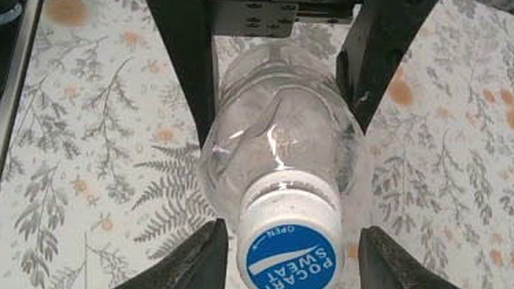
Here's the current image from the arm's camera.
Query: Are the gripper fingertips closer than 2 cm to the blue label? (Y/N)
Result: Y
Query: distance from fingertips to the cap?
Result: 0.7 cm
